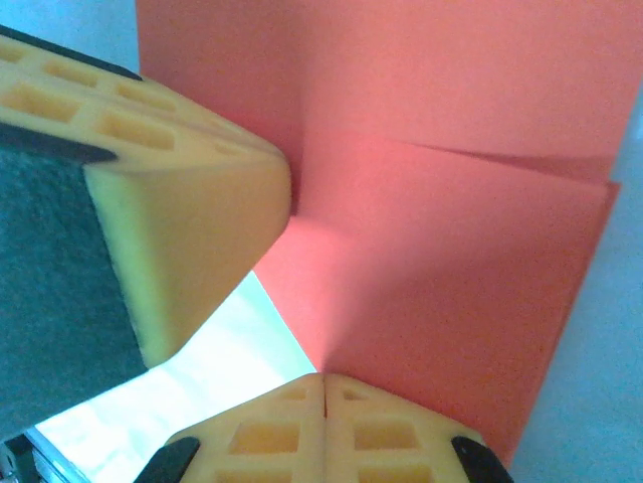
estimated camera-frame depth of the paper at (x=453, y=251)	66 mm.
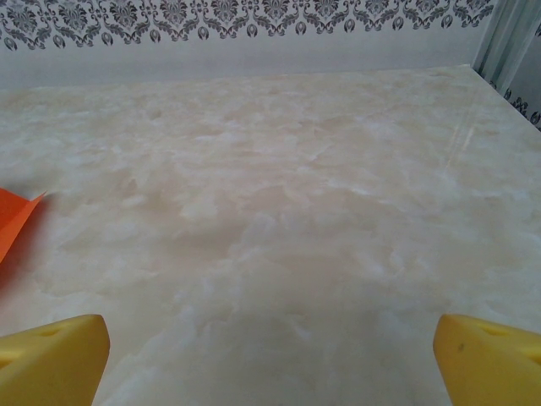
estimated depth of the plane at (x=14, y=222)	243 mm.
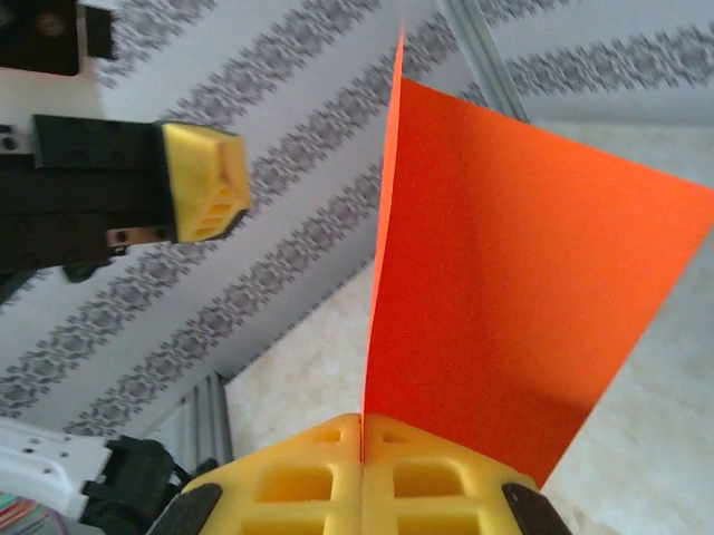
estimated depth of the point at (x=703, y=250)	398 mm.
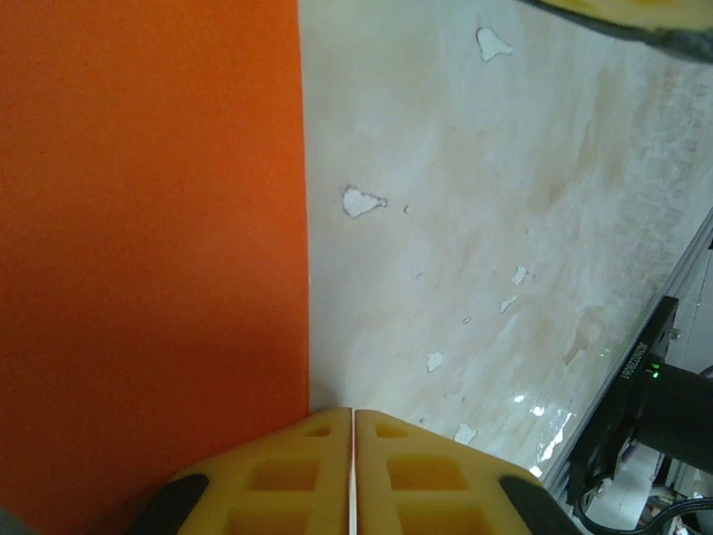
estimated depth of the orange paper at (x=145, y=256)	57 mm.
